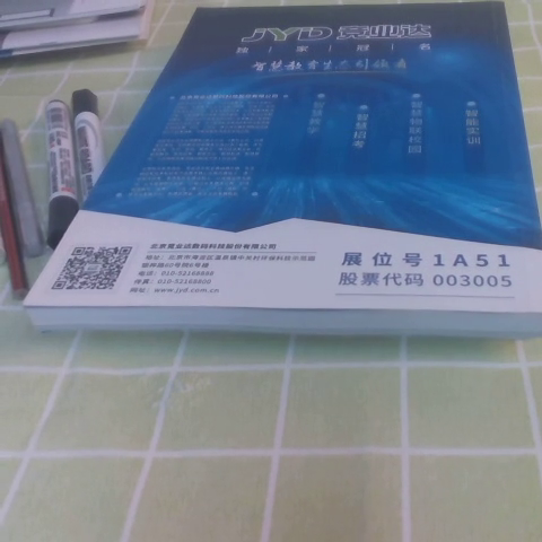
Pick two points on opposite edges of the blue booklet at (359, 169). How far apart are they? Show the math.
Actual size ~ 20.6 cm
Endpoints: (103, 169), (531, 169)
Apparent size = 531 - 103 = 428 px
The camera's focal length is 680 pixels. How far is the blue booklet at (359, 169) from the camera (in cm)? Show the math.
Depth = focal length * actual size / apparent size = 680 * 20.6 / 428 = 32.7 cm
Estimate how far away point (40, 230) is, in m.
0.353
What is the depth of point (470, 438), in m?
0.248
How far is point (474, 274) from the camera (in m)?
0.268
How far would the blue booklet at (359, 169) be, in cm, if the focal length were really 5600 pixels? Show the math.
Depth = focal length * actual size / apparent size = 5600 * 20.6 / 428 = 269.5 cm
